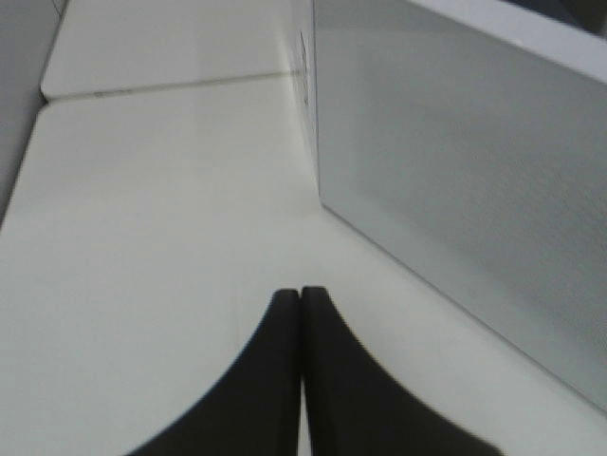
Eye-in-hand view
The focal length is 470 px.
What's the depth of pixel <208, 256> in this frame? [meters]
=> 0.477 m
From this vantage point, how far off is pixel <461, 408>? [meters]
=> 0.371 m
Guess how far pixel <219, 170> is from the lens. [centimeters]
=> 55.0 cm
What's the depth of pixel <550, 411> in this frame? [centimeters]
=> 36.5 cm
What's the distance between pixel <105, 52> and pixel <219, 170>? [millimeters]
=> 320 mm
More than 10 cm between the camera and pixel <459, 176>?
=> yes
